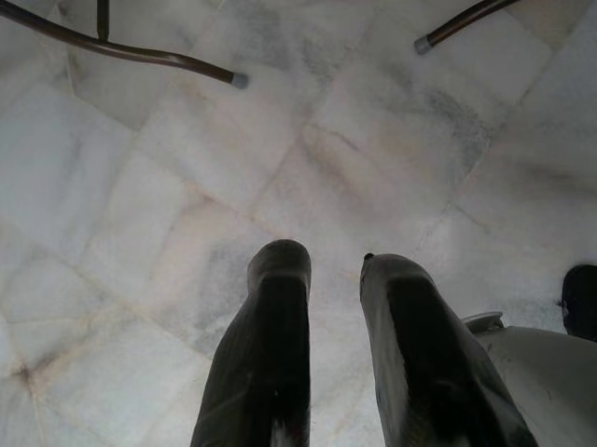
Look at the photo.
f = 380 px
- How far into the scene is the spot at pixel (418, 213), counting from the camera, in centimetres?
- 61.7 cm
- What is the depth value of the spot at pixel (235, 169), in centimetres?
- 67.1 cm
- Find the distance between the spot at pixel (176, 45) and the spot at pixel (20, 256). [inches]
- 20.1 in
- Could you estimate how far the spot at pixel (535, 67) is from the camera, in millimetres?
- 605 mm
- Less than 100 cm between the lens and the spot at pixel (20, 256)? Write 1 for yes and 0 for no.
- 1
